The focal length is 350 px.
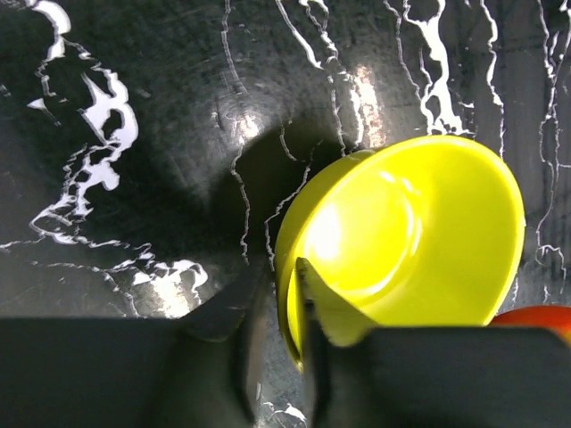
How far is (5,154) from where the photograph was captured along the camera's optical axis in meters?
0.117

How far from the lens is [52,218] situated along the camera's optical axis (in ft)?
0.420

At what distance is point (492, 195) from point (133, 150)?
14.7 cm

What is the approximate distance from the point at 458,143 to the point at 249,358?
107mm

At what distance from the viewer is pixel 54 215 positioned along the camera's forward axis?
5.05 inches

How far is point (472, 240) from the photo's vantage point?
165 mm

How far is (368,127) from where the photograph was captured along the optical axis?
169mm

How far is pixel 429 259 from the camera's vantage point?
181mm

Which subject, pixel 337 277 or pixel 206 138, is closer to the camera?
pixel 206 138

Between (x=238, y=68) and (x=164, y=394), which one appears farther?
(x=238, y=68)

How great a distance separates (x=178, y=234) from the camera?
0.488 ft

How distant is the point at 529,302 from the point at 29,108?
34.0cm

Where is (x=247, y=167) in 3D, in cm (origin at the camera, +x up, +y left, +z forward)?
(2.2, 1.7, 15.1)

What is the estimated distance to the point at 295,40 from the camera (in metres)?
0.143

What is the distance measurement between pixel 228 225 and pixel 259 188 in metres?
0.021

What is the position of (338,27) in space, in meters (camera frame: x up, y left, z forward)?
(0.082, -0.022, 0.148)

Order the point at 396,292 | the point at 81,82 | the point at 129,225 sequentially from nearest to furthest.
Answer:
the point at 81,82, the point at 129,225, the point at 396,292

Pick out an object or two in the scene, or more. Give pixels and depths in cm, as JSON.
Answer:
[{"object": "yellow bowl", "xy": [420, 224], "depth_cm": 17.9}]
